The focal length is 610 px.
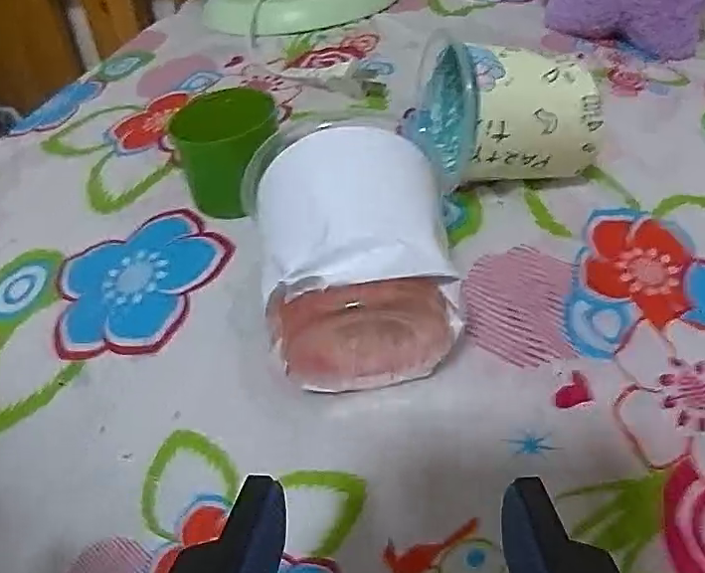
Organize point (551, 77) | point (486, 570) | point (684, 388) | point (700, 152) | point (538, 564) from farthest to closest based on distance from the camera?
point (700, 152) → point (551, 77) → point (684, 388) → point (486, 570) → point (538, 564)

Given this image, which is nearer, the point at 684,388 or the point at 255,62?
the point at 684,388

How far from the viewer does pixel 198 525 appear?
0.185 metres

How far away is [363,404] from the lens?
0.213m

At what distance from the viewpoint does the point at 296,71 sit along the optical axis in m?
0.406

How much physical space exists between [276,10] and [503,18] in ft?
0.597

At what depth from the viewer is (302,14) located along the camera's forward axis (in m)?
0.456

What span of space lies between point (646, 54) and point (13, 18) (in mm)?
830

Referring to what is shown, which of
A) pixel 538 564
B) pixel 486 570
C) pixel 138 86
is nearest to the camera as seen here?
pixel 538 564

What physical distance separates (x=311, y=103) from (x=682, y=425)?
0.279 meters

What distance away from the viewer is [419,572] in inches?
6.62

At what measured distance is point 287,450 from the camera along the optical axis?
20.2 cm

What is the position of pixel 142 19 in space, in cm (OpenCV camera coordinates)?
(-26.5, -33.8, 68.7)

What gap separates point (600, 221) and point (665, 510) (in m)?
0.144

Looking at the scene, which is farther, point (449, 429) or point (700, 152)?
point (700, 152)

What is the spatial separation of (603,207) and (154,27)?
435mm

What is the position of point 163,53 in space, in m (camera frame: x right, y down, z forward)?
(-0.156, -0.192, 0.461)

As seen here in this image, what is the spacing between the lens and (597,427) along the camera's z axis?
0.195 m

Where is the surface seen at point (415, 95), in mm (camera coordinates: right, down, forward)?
(37, -118, 365)

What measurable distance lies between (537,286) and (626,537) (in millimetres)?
110

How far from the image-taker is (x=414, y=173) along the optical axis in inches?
7.93

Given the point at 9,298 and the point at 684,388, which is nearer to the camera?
the point at 684,388

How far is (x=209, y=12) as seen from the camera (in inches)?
19.37
